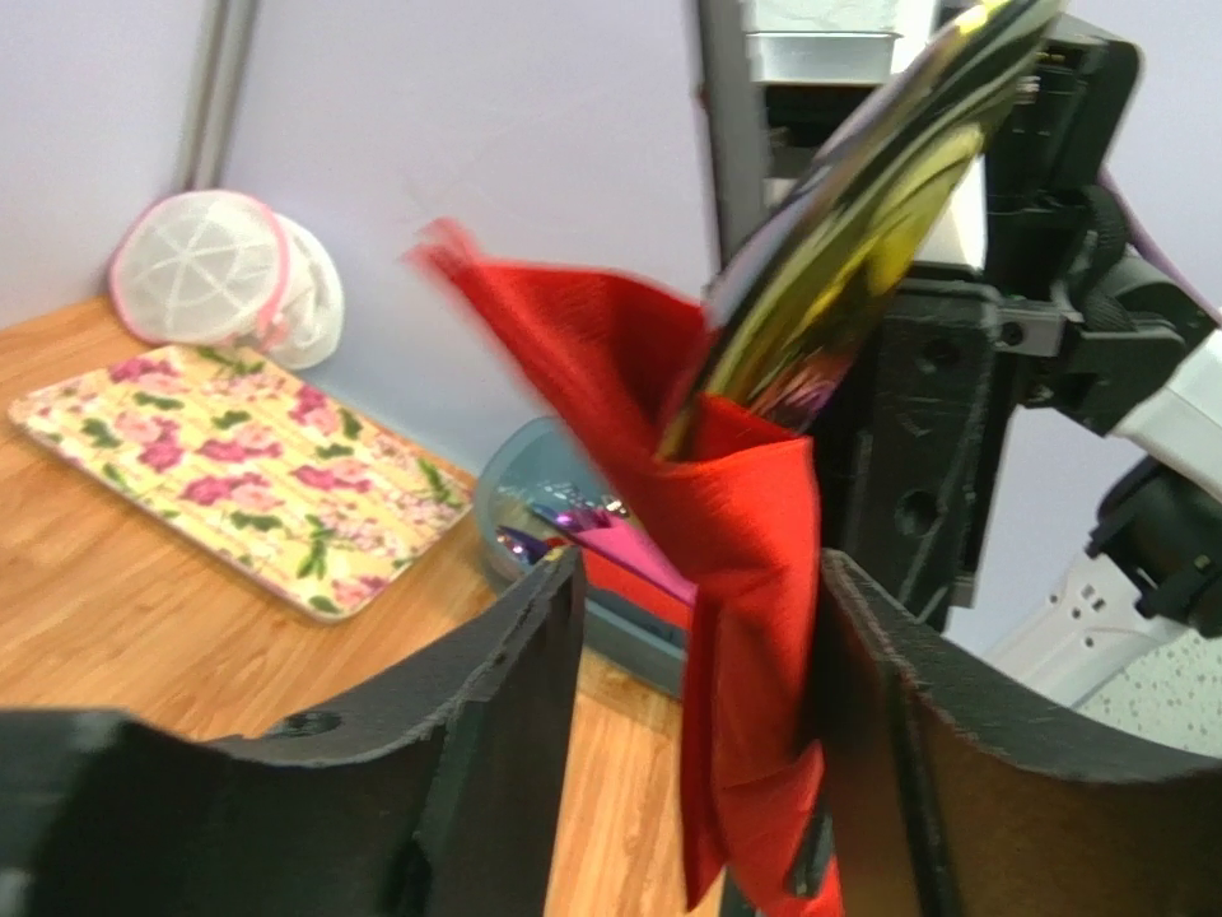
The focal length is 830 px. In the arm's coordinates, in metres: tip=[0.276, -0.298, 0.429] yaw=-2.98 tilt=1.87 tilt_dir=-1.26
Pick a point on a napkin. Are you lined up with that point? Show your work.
Napkin: pixel (737, 575)
Spot straight below the gripper: below the image
Offset right in the image: about -0.003 m
Offset up in the image: about -0.025 m (measured in the arm's xy plane; from this camera angle, the point appears above the landing spot)
Image right, in the arm's axes = (cos(yaw), sin(yaw)) = (cos(-2.98), sin(-2.98)) = (-0.987, -0.161)
Image up, in the arm's axes = (-sin(yaw), cos(yaw)) = (0.161, -0.987)
Move = offset right * image right + offset up * image up = -0.003 * (-0.987, -0.161) + (-0.025) * (0.161, -0.987) = (-0.001, 0.025) m
Target = tip + move = (0.276, -0.298) + (-0.001, 0.025) = (0.275, -0.273) m
Distance to move = sqrt((-0.001)^2 + 0.025^2) = 0.025 m
Lined up (within 0.02 m)? 0.025 >= 0.02, so no
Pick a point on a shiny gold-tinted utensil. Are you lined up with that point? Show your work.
Shiny gold-tinted utensil: pixel (840, 241)
Spot straight below the gripper: below the image
Offset right in the image: about -0.007 m
Offset up in the image: about 0.003 m
Image right, in the arm's axes = (cos(yaw), sin(yaw)) = (cos(-2.98), sin(-2.98)) = (-0.987, -0.161)
Image up, in the arm's axes = (-sin(yaw), cos(yaw)) = (0.161, -0.987)
Move = offset right * image right + offset up * image up = -0.007 * (-0.987, -0.161) + 0.003 * (0.161, -0.987) = (0.007, -0.002) m
Target = tip + move = (0.276, -0.298) + (0.007, -0.002) = (0.283, -0.300) m
Distance to move = sqrt(0.007^2 + (-0.002)^2) = 0.007 m
Lined up (within 0.02 m)? 0.007 < 0.02, so yes
